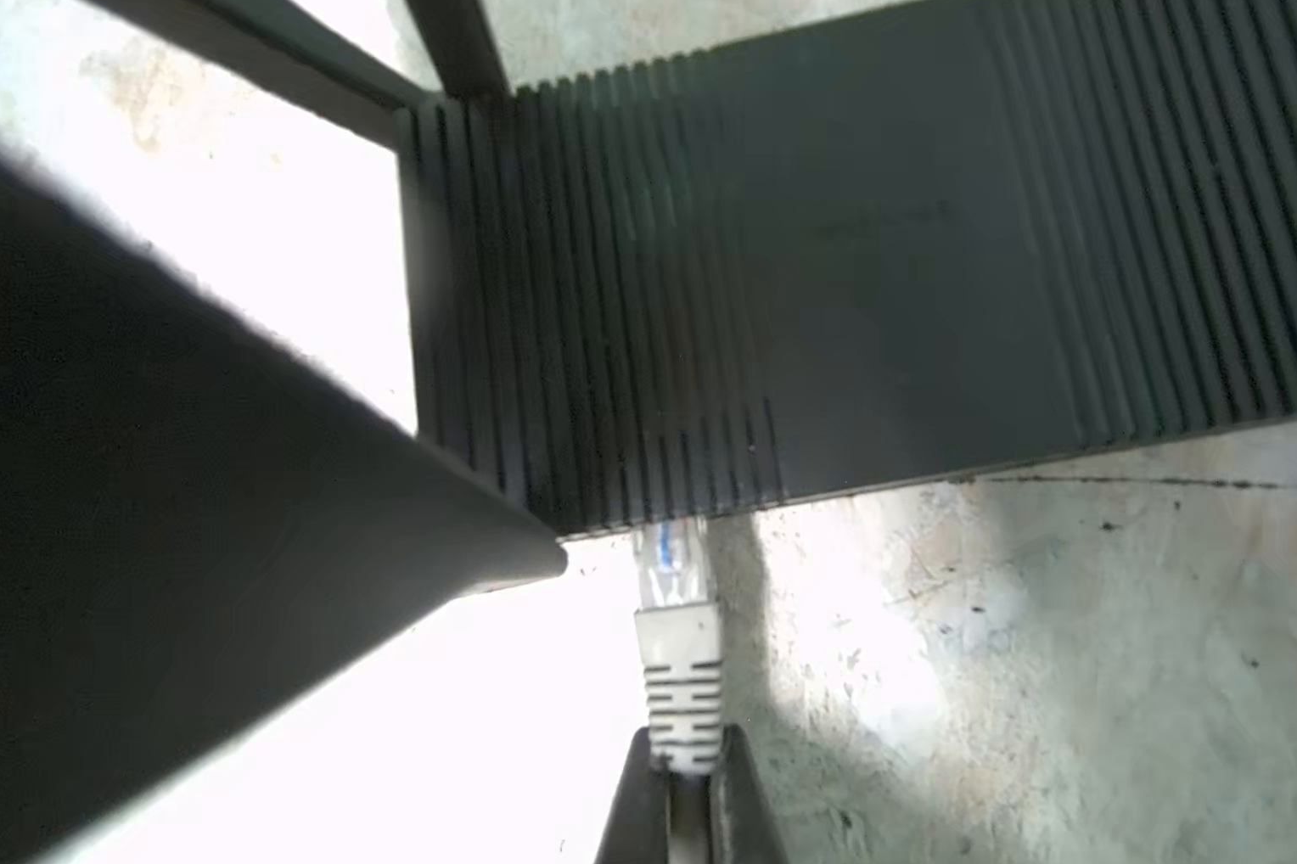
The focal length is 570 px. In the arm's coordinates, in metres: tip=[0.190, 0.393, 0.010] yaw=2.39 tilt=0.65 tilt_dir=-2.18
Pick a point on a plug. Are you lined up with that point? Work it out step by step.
Plug: at (674, 562)
Going straight down, the gripper lands at: (683, 745)
Error right in the image ≈ 0.000 m
Error up in the image ≈ 0.029 m
Image right, in the arm's axes = (cos(yaw), sin(yaw)) = (cos(2.39), sin(2.39)) = (-0.731, 0.683)
Image up, in the arm's axes = (-sin(yaw), cos(yaw)) = (-0.683, -0.731)
Move = error right · image right + error up · image up = 0.000 · (-0.731, 0.683) + 0.029 · (-0.683, -0.731) = (-0.020, -0.021) m
Goal = tip + move = (0.190, 0.393) + (-0.020, -0.021) = (0.170, 0.372) m
Length of the move = √((-0.020)² + (-0.021)²) = 0.029 m
Lined up (within 0.02 m)? 0.029 ≥ 0.02, so no
